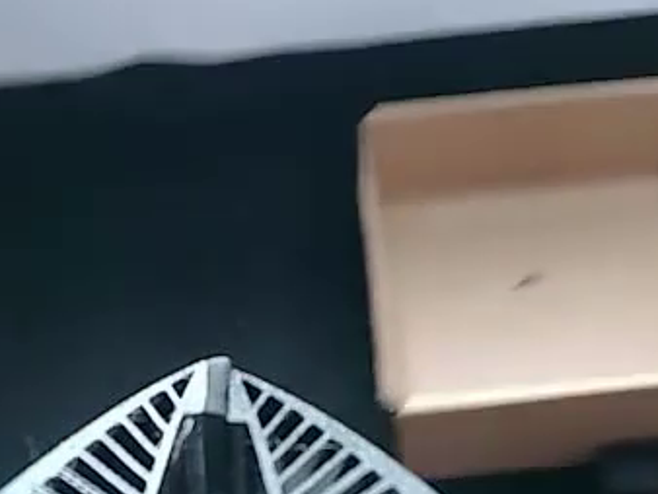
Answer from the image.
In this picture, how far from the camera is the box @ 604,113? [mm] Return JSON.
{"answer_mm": 365}
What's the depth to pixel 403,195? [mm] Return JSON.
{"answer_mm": 378}
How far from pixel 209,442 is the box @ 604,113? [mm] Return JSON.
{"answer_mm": 295}
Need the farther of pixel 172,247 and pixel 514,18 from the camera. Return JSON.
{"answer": "pixel 514,18"}
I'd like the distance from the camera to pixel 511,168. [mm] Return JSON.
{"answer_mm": 375}
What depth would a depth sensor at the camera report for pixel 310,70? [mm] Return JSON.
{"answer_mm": 475}
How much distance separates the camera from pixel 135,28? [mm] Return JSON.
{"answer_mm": 464}
